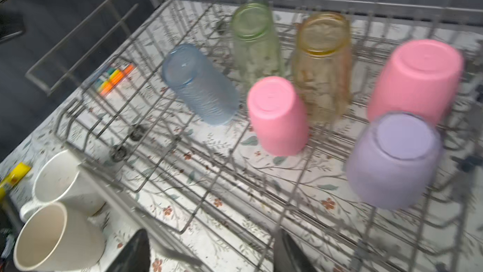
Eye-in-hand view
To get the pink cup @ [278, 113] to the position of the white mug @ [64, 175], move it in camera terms 35 centimeters left, 11 centimeters down and 16 centimeters forward.
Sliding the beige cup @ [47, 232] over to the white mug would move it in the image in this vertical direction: up.
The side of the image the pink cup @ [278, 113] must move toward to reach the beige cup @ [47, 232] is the left.
